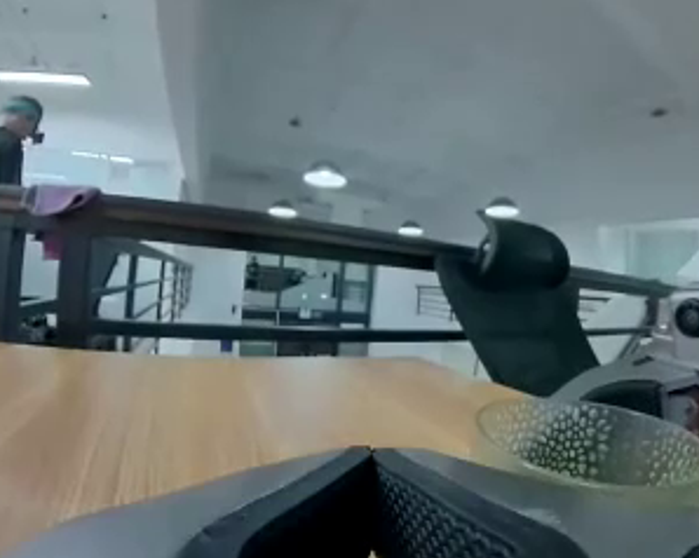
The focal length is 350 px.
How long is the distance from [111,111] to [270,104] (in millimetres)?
2346

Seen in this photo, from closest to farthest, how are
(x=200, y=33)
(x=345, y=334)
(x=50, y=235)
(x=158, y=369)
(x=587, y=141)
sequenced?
1. (x=158, y=369)
2. (x=50, y=235)
3. (x=345, y=334)
4. (x=200, y=33)
5. (x=587, y=141)

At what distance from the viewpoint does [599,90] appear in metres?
3.10

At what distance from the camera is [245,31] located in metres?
2.99

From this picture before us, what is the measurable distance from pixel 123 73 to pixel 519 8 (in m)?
4.54

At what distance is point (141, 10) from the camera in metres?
2.94

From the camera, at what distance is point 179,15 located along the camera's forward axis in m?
1.49

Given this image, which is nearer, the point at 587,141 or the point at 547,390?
the point at 547,390

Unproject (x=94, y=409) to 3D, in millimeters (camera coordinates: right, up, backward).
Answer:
(-253, -130, -298)

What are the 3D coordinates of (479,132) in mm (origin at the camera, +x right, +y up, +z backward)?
(1744, 1978, -4365)

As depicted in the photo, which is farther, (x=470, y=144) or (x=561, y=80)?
(x=470, y=144)

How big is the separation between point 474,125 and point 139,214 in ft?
15.00

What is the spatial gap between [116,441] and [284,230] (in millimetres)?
533

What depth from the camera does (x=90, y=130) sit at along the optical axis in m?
4.25

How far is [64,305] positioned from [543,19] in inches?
146.99

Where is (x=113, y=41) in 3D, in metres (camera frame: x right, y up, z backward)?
(-2.805, 2.802, -3.262)

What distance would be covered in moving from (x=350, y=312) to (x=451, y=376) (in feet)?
20.71

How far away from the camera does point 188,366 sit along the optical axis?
49.2cm

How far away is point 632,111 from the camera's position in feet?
10.66

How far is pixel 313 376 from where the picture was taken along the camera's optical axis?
52.2 centimetres

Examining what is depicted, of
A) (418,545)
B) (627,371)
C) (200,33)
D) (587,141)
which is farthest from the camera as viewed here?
(587,141)

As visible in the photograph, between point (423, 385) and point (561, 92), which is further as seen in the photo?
point (561, 92)

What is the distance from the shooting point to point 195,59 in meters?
1.93
